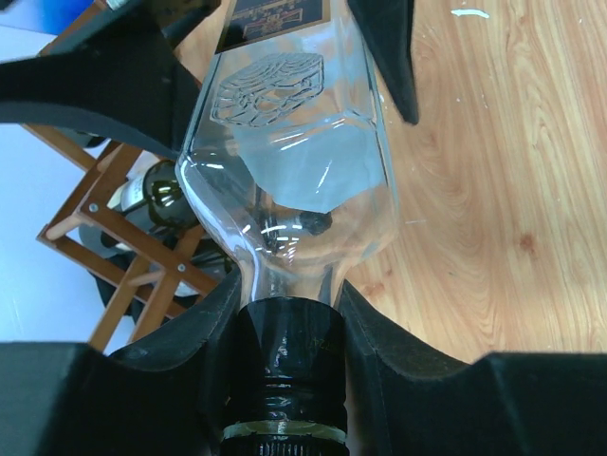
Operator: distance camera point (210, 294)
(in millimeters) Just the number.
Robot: 116
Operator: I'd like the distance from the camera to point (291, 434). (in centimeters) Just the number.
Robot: 9.0
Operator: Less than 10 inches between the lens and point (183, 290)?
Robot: no
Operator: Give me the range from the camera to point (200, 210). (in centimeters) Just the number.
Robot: 12.3
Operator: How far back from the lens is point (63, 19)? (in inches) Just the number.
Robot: 19.4
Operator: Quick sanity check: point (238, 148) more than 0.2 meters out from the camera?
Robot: no
